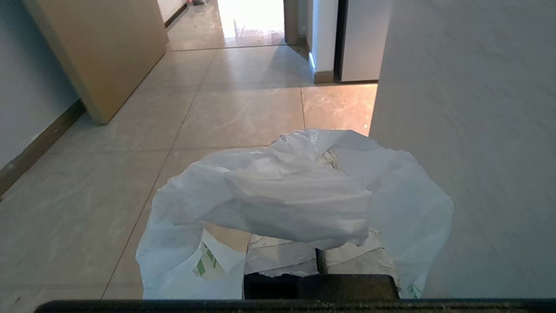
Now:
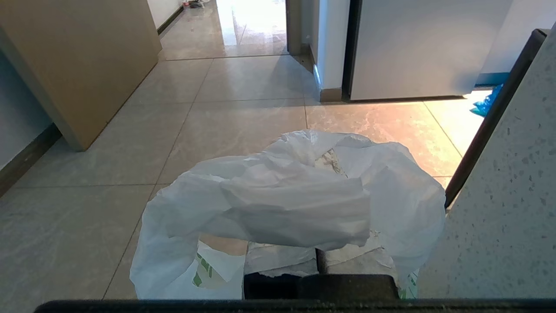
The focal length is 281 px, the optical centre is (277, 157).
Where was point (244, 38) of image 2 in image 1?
[244, 31]
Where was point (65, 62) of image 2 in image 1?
[90, 45]
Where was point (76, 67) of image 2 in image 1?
[98, 50]
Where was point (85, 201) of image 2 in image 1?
[110, 163]
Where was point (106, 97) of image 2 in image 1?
[122, 79]
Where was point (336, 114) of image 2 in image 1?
[329, 93]
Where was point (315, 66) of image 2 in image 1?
[310, 53]
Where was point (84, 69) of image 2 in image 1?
[105, 52]
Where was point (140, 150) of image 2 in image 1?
[155, 124]
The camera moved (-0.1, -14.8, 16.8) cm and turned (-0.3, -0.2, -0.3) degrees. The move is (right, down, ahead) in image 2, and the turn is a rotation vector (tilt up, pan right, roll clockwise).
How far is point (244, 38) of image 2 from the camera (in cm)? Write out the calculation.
In image 1: (244, 31)
Lens distortion: small
With the camera's turn undone = (244, 31) rotated by (0.3, 0.2, 0.3) degrees = (246, 29)
Parallax in y = 29 - 38 = -9 px, too small to triangulate
Estimated depth ≈ 230.3 cm
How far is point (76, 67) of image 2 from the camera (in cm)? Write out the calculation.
In image 1: (98, 50)
Lens distortion: small
With the camera's turn undone = (98, 50) rotated by (0.3, 0.2, 0.3) degrees = (100, 48)
Parallax in x = 100 - 76 = 24 px
Pixels from centre = 100 - 277 = -177 px
Depth = (focal length × move right - pixels from centre × move ahead) / parallax = (281 × (-0.1) - (-177) × 16.8) / 24 = (-28.1 - (-2973.6)) / 24 = 2945.5 / 24 = 122.7 cm
